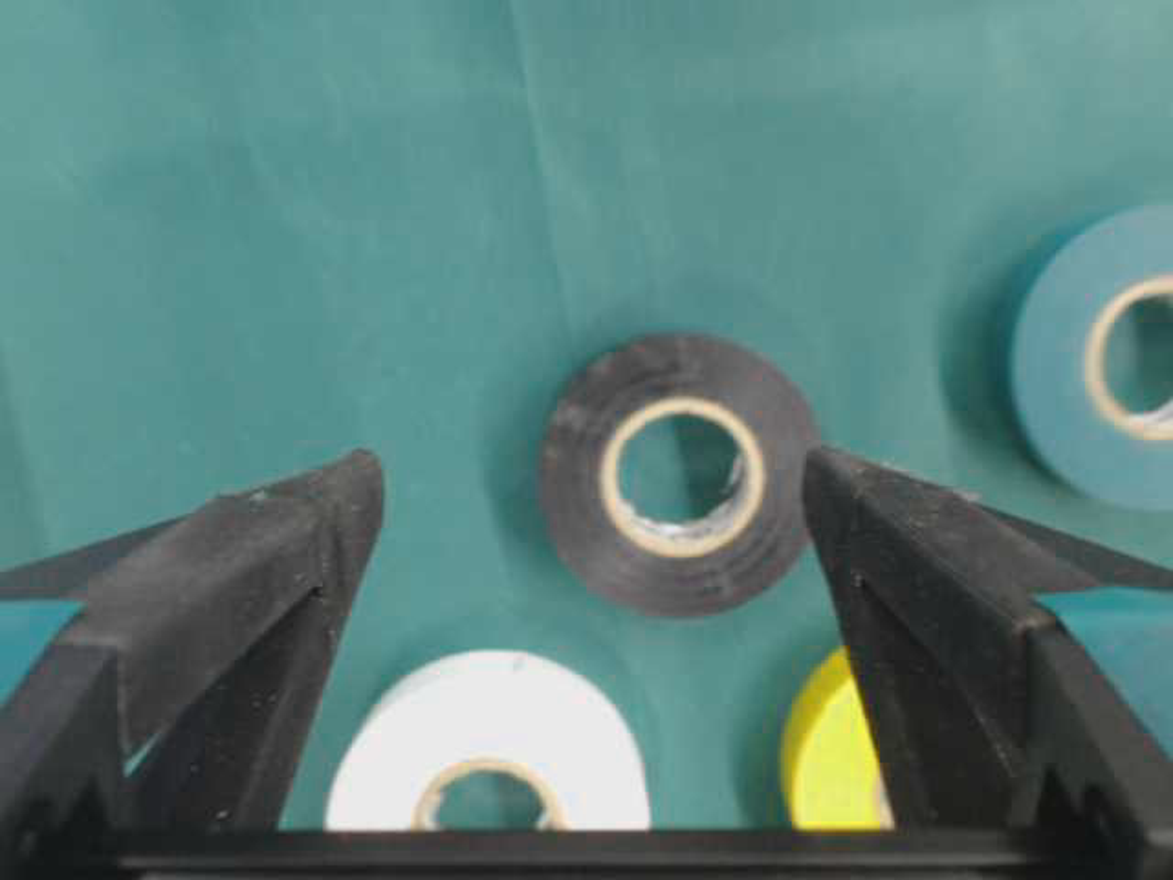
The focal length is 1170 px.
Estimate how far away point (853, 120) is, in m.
0.283
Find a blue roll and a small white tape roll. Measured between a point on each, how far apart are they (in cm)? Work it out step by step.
Blue roll: at (1109, 450), depth ≈ 27.2 cm
Small white tape roll: at (515, 714), depth ≈ 27.9 cm
Difference across the image ≈ 15.3 cm
Depth difference = 27.9 − 27.2 = 0.7 cm
Total distance = √(difference across the image² + depth difference²) = √(15.3² + 0.7²) = 15.3 cm
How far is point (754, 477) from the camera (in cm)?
27.3
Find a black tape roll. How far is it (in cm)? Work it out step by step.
Position in the image: (682, 569)
Opposite edges: (663, 615), (690, 335)
Span in pixels = √((690 − 663)² + (615 − 335)²) = 281 px
True span ≈ 6.6 cm
Depth = focal length × true span / span in pixels = 1170 × 6.6 / 281 = 27.5 cm
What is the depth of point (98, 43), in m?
0.282
